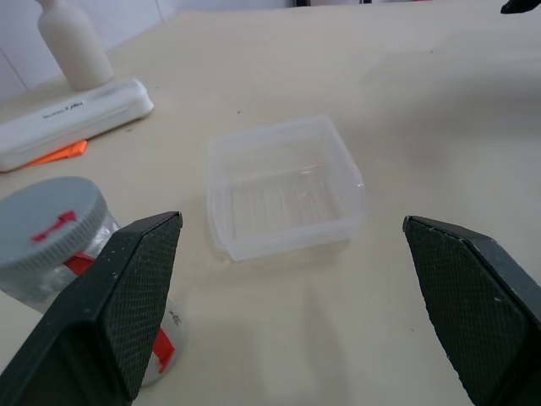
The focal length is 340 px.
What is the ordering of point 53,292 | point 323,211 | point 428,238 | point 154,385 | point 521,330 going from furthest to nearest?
point 323,211 → point 154,385 → point 53,292 → point 428,238 → point 521,330

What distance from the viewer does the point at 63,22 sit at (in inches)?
18.67

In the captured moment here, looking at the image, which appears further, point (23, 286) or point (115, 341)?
point (23, 286)

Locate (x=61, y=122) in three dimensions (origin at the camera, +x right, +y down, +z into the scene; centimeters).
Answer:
(-25.9, -10.2, 40.8)

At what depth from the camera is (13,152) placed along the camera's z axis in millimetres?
378

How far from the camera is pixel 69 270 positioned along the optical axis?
0.122m

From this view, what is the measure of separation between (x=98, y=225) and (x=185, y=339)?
3.72 inches

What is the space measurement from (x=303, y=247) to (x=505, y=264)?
0.520 ft

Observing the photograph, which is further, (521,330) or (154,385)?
(154,385)

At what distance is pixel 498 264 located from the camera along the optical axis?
67 mm

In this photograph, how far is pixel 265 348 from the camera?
6.98 inches

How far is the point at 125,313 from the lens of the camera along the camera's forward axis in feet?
0.211

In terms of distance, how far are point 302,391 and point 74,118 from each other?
0.409 meters

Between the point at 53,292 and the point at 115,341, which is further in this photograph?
the point at 53,292

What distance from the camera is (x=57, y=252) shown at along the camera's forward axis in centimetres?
11.6

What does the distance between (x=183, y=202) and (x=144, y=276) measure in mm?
222

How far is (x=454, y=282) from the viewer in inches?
2.99

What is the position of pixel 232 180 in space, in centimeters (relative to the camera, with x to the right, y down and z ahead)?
(-3.3, -2.1, 29.7)

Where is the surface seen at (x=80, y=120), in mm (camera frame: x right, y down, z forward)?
(-233, -103, 407)

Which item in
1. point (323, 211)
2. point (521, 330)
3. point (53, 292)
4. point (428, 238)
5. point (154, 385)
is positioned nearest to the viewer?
point (521, 330)

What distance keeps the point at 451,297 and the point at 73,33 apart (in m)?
0.599

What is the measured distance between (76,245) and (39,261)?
0.041 feet

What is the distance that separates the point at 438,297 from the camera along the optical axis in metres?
0.083
